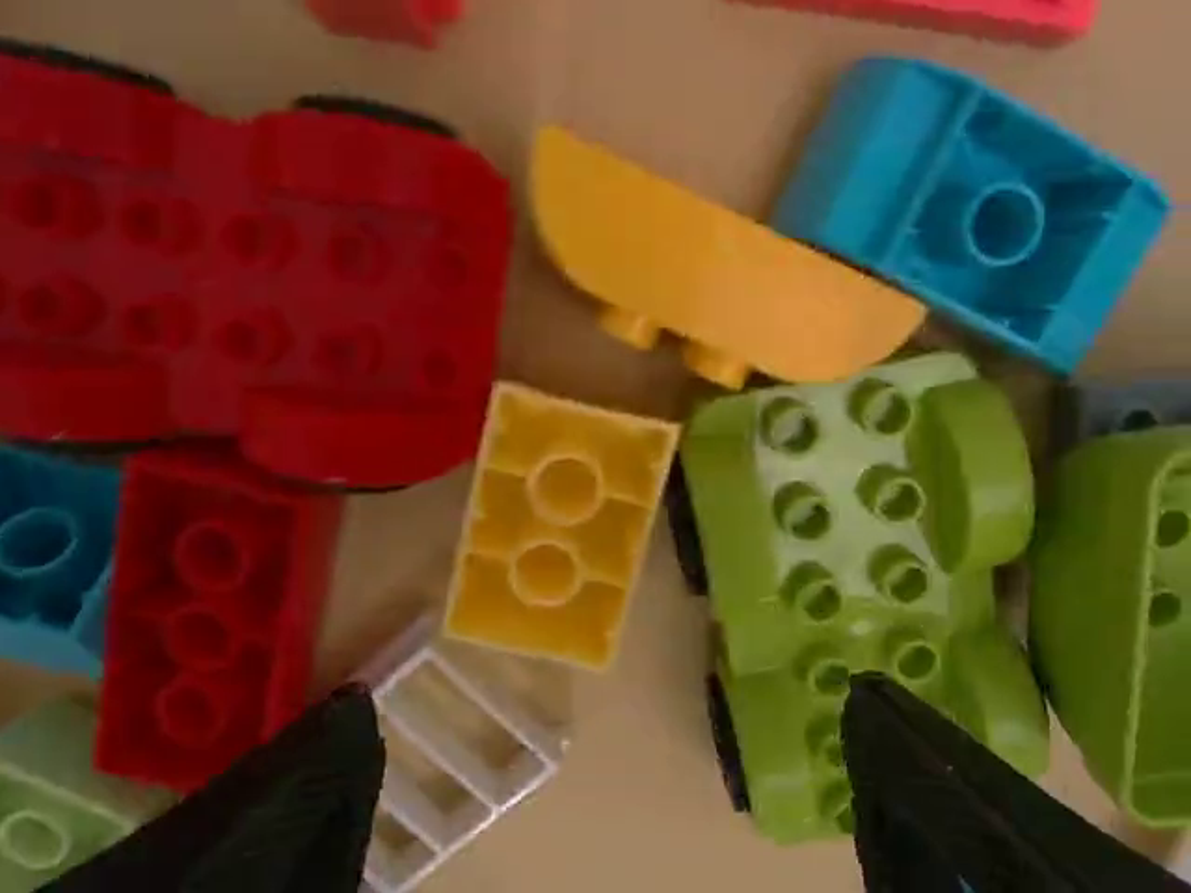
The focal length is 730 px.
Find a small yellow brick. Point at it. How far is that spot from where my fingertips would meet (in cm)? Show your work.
Where the fingertips would meet: pixel (615, 717), depth ≈ 9.5 cm
Small yellow brick: pixel (562, 525), depth ≈ 12.7 cm
Forward = object depth − fingertip depth = 12.7 − 9.5 = 3.2 cm
Right of the fingertips ≈ -0.9 cm
Down from the fingertips ≈ -2.2 cm
Straight-line distance = √(forward² + right² + down²) = √(3.2² + (-0.9)² + (-2.2)²) = 4.0 cm
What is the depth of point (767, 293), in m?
0.112
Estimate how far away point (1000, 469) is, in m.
0.118
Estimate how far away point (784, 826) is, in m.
0.140
